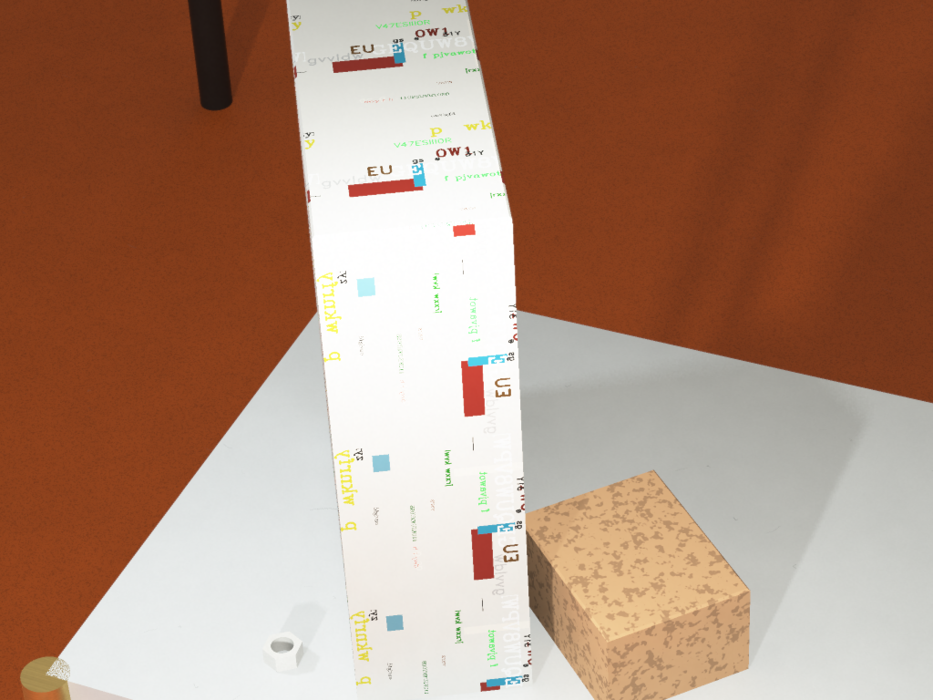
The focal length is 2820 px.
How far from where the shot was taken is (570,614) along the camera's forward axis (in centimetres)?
99.5

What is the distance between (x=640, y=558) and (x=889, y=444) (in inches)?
5.95

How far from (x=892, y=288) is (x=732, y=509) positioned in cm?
115.0

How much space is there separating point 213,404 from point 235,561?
1.064 metres

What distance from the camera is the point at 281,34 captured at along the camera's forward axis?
2.532 metres

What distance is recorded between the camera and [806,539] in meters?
1.061

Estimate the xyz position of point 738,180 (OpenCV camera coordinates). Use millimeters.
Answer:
(224, -140, 2322)

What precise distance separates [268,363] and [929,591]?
117.3 centimetres

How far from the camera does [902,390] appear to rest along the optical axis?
2.099 metres

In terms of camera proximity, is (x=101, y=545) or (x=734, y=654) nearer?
(x=734, y=654)

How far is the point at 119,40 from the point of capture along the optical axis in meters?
2.536

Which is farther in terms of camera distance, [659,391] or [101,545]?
[101,545]

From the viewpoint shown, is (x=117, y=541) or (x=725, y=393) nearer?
(x=725, y=393)

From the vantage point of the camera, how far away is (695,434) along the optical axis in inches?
43.76

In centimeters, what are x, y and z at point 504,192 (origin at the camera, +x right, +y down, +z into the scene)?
(1.2, -5.0, 88.9)

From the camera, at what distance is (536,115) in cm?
241.1

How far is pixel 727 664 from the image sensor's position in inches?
39.42

